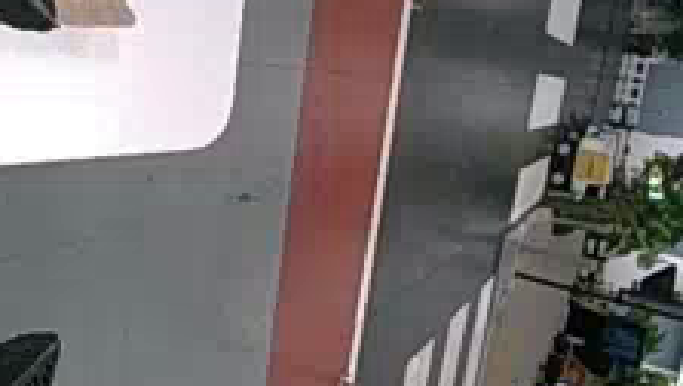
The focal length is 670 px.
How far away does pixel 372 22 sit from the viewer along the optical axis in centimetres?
268.5

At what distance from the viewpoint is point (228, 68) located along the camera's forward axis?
0.503 meters

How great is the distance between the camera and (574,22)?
7.808m

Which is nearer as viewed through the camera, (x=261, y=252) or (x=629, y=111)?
(x=261, y=252)

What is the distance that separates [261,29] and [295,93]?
0.319 m

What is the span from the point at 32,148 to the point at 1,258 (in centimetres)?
107.3

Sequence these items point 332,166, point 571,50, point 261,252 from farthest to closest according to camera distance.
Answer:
point 571,50, point 332,166, point 261,252

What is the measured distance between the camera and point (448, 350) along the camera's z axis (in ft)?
17.577

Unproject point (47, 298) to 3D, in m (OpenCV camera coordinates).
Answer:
(-0.641, 0.230, 1.422)

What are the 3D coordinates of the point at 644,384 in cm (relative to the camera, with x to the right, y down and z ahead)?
(576.2, 364.5, 1295.7)

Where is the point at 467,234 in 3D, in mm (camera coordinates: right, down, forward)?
(932, 306, 5036)

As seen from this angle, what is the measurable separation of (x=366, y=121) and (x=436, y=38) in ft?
2.891

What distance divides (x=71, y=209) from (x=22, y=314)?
23.9 centimetres

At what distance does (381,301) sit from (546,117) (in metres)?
4.575

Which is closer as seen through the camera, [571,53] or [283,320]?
[283,320]

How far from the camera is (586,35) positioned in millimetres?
8937

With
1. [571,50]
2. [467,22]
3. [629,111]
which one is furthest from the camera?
[629,111]

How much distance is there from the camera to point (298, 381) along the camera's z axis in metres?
2.781

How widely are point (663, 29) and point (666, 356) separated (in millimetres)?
6831

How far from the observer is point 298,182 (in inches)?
94.30

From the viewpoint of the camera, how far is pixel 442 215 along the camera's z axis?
4.316 meters

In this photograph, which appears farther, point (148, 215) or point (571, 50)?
point (571, 50)

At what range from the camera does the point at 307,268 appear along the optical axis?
2.628 metres
